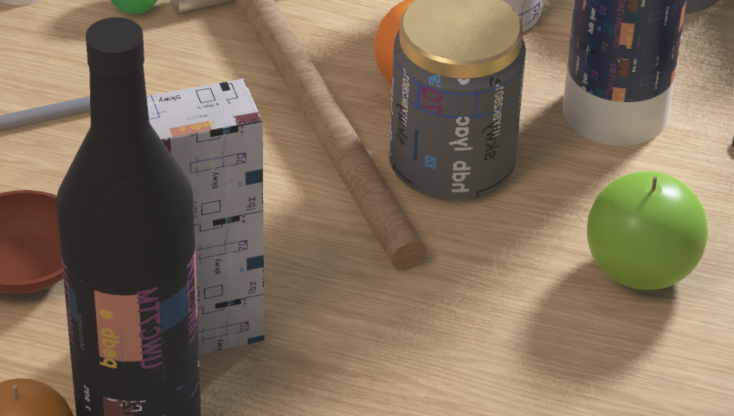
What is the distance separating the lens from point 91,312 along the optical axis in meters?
1.258

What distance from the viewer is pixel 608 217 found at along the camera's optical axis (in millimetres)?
1427

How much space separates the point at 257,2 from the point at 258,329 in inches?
12.70

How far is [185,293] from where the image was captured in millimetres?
1268

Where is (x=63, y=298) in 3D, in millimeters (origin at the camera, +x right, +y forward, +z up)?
(-197, 1444, -59)

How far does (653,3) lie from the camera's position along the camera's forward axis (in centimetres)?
148.5

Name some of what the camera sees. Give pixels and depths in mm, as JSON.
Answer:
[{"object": "jar", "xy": [456, 96], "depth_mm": 1453}]

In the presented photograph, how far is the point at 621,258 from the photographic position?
4.672 feet

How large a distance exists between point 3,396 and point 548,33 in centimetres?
55.6

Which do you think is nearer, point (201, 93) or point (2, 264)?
point (201, 93)

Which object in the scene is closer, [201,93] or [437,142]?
[201,93]

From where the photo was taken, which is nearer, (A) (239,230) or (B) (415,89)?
(A) (239,230)

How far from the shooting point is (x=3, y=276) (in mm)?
1452

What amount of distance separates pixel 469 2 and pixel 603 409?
0.956 ft

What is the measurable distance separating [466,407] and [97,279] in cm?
27.1

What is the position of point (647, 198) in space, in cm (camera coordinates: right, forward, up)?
(17.9, 142.3, 0.6)

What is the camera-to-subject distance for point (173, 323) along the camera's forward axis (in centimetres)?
127.2

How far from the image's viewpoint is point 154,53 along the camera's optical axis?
1632mm
